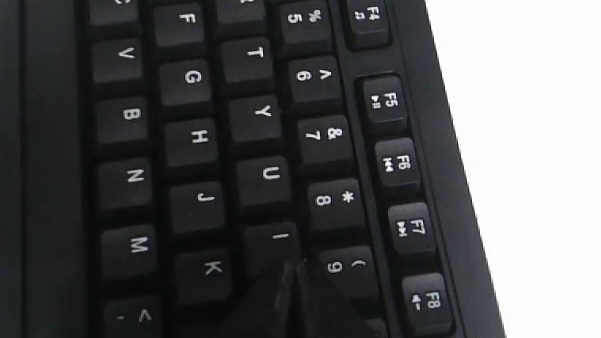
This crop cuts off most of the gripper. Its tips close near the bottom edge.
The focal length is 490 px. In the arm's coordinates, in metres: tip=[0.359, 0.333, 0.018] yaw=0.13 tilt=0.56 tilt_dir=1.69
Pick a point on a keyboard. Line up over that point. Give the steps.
Keyboard: pixel (189, 144)
Where the gripper would land: (292, 320)
Gap right in the picture ≈ -0.030 m
Gap up in the picture ≈ 0.048 m
Picture right, in the arm's axes = (cos(yaw), sin(yaw)) = (cos(0.13), sin(0.13)) = (0.992, 0.130)
Picture up, in the arm's axes = (-sin(yaw), cos(yaw)) = (-0.130, 0.992)
Move = gap right · picture right + gap up · picture up = -0.030 · (0.992, 0.130) + 0.048 · (-0.130, 0.992) = (-0.036, 0.044) m
Goal = tip + move = (0.359, 0.333) + (-0.036, 0.044) = (0.323, 0.377) m
Distance to move = √((-0.036)² + 0.044²) = 0.057 m
Lined up to begin with (within 0.02 m)? 0.057 ≥ 0.02, so no
